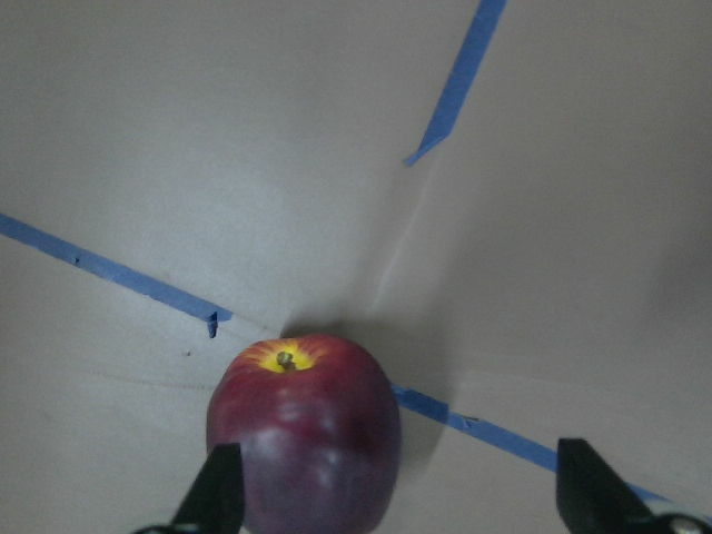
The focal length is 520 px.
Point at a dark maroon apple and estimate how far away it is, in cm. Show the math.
Position in the image: (307, 405)
Edges: (207, 433), (399, 433)
Apparent size = 399 - 207 = 192 px
True size ≈ 7.3 cm
Distance = focal length · true size / apparent size = 520 · 7.3 / 192 = 19.8 cm
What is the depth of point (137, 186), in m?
0.24
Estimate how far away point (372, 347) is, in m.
0.24
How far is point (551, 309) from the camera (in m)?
0.23
